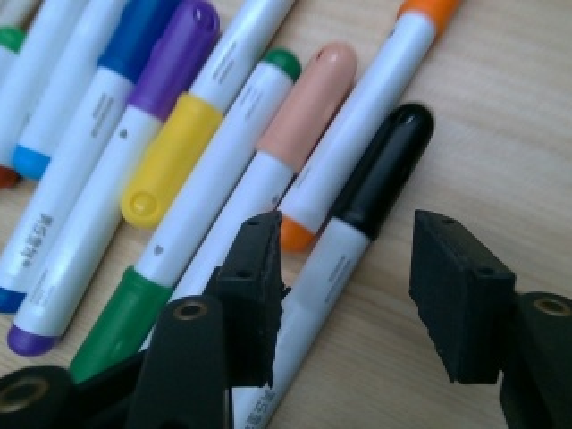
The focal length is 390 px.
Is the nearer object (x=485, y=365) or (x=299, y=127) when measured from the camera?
(x=485, y=365)

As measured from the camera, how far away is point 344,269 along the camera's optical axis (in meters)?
0.120

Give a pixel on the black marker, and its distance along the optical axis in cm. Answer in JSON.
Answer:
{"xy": [356, 235], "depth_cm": 12.0}

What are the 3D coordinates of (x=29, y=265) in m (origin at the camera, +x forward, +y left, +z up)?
(0.135, 0.085, -0.017)

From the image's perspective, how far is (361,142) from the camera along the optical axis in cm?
12.6

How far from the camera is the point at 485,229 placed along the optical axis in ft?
0.414

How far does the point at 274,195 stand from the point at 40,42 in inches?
4.10

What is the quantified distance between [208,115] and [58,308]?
0.264ft

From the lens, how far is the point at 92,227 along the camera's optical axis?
134 mm

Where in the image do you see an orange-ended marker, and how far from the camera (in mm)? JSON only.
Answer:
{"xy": [365, 108], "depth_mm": 126}

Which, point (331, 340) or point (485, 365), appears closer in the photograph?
point (485, 365)

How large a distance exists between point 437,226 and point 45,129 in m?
0.134

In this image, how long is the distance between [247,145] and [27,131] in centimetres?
7.8

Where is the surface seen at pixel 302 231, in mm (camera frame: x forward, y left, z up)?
(123, -6, -5)

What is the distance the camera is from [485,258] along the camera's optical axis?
72 millimetres

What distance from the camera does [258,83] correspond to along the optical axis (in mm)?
131

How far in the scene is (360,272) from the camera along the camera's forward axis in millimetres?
131

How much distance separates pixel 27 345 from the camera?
132mm
